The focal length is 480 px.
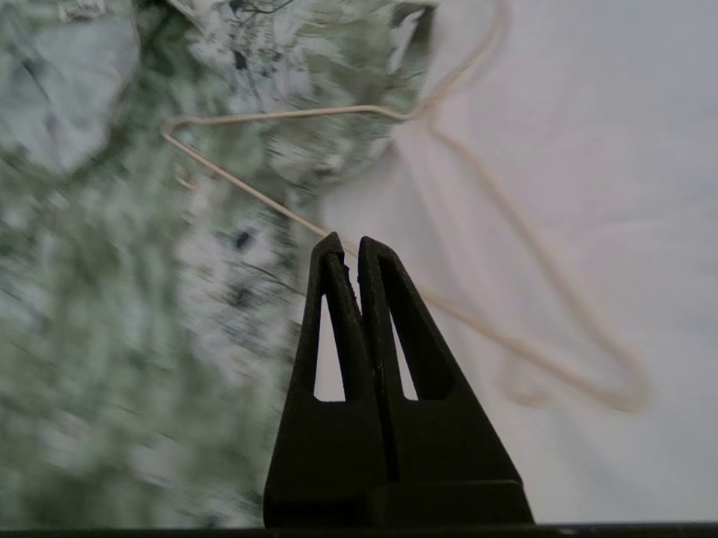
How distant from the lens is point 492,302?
12.35 inches

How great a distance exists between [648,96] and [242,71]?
29.1 centimetres

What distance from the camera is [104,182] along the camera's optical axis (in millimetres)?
428

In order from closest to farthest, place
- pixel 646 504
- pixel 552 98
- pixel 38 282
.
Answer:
pixel 646 504 < pixel 552 98 < pixel 38 282

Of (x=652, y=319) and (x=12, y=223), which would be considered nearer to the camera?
(x=652, y=319)

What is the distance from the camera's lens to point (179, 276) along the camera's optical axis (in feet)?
1.240

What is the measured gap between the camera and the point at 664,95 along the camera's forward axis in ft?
1.019

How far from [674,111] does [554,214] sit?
3.67 inches

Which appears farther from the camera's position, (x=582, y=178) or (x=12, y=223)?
(x=12, y=223)

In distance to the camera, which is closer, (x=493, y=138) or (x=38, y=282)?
(x=493, y=138)

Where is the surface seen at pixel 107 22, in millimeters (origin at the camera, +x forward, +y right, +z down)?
(461, -253, -249)

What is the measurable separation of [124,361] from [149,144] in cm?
19.5

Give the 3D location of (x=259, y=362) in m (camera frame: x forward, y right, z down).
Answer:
(0.346, -0.073, 0.068)

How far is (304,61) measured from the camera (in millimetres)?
369

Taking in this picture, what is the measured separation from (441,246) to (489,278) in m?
0.038

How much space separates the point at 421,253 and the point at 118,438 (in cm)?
27.6

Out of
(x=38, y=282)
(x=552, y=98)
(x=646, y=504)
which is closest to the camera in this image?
(x=646, y=504)

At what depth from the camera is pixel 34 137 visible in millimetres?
474

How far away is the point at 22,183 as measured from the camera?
46.9 cm

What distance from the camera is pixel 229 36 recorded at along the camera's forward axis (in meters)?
0.393

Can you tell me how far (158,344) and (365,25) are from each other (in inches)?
11.72

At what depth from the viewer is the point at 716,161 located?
0.300 metres

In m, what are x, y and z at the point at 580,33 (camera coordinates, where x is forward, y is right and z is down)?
(0.330, 0.146, -0.156)
